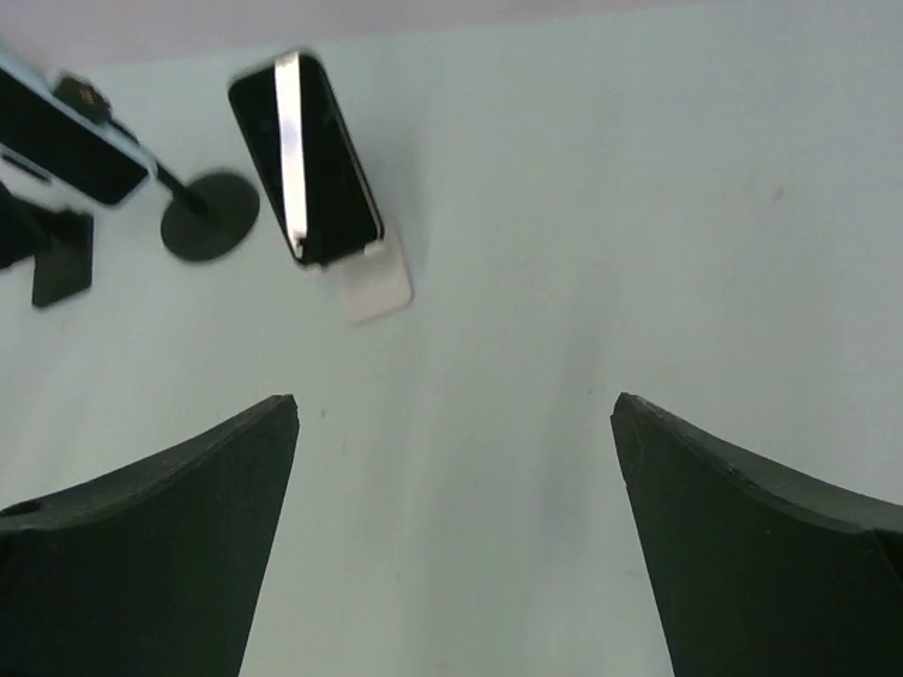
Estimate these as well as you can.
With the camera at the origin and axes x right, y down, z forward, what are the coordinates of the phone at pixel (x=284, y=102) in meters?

(-0.127, -0.176, 0.400)

